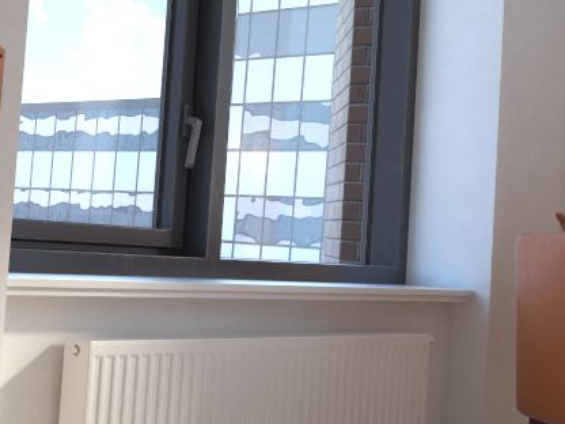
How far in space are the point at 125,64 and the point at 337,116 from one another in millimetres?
978

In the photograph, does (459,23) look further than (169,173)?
Yes

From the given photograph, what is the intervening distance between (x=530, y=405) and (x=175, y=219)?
118 cm

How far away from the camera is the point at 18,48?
2568 millimetres

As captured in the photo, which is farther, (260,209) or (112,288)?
(260,209)

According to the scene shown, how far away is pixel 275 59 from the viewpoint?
153 inches

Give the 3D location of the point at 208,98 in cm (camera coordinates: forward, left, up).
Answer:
(354, 22, 34)

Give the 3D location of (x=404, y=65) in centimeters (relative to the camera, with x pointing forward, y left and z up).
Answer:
(426, -43, 52)

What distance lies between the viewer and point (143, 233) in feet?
11.2

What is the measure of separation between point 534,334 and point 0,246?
1.70 metres

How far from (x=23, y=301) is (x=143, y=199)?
762 mm

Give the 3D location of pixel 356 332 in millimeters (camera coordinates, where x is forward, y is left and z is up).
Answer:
(3743, -227, -369)

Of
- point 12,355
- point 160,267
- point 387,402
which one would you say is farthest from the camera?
point 387,402

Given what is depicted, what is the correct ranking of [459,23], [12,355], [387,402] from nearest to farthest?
[12,355], [387,402], [459,23]

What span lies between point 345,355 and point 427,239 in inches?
32.4

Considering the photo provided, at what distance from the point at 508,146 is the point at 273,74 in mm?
852

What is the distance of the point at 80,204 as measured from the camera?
3.31 metres

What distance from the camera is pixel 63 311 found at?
287 centimetres

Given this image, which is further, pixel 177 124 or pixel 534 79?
pixel 534 79

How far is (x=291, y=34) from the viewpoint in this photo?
156 inches

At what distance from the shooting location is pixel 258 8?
383 centimetres

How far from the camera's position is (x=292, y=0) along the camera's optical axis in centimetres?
396

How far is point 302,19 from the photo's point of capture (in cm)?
400
